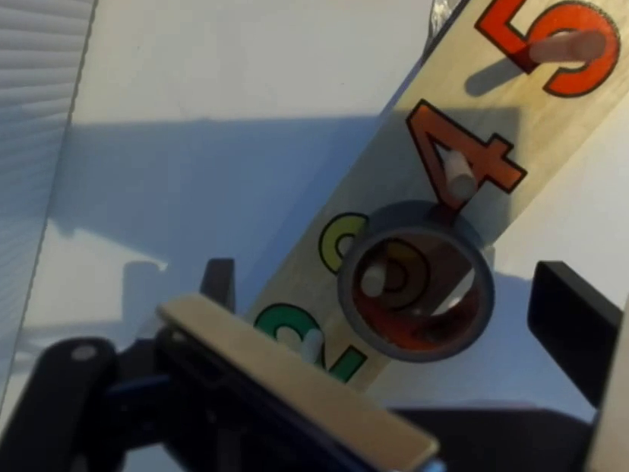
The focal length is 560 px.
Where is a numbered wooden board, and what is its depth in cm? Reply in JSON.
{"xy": [508, 109], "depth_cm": 17.4}
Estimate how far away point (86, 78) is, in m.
0.22
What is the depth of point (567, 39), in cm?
13.4
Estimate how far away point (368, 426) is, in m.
0.08
